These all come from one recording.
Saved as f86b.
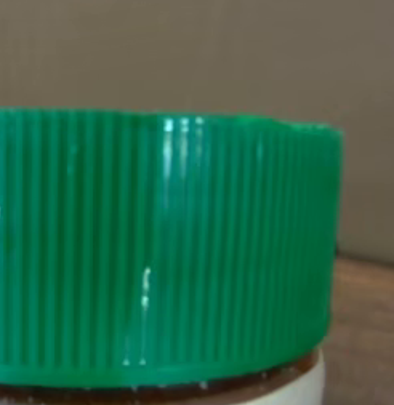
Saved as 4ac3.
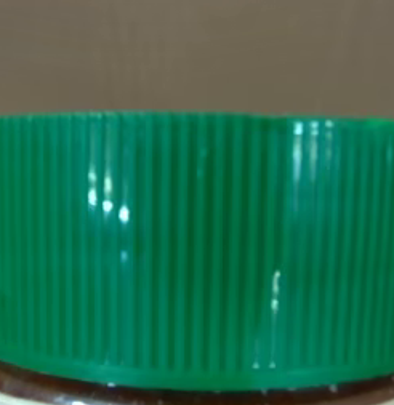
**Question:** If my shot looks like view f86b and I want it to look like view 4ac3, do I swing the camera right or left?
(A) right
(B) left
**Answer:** B

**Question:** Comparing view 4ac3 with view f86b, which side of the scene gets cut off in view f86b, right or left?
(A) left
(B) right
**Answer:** A

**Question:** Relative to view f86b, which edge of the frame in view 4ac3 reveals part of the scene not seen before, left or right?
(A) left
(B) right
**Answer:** A

